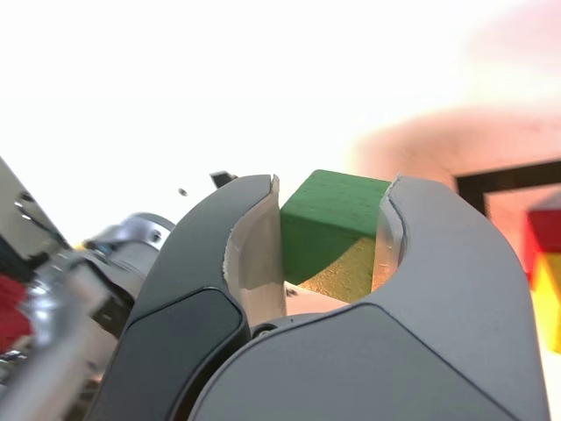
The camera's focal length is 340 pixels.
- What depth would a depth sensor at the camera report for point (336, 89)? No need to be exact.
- 229 millimeters
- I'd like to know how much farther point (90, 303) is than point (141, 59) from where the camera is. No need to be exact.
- 41 millimeters
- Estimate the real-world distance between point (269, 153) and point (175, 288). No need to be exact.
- 209 millimeters
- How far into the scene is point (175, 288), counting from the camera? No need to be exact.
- 75 millimeters
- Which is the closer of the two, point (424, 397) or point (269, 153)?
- Point (424, 397)
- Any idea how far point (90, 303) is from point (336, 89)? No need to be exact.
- 277 millimeters
